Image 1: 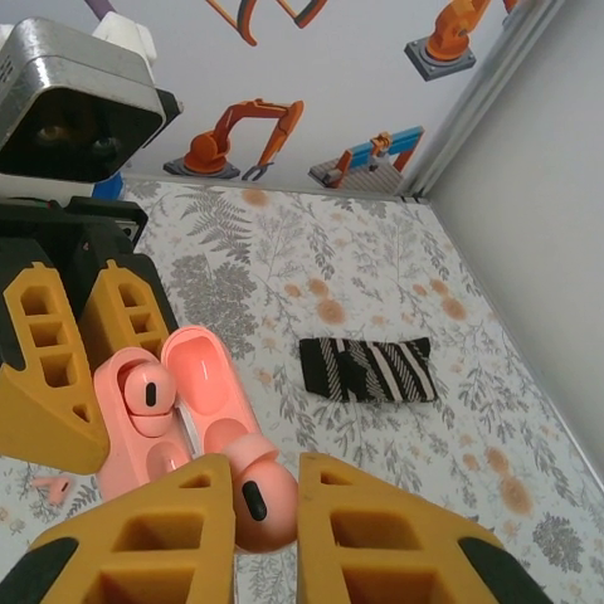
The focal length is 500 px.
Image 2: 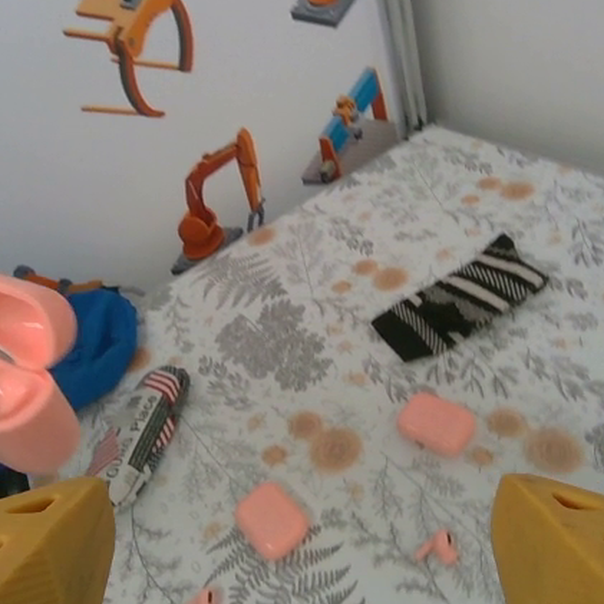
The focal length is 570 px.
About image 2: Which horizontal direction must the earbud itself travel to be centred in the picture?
left

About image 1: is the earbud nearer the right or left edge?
left

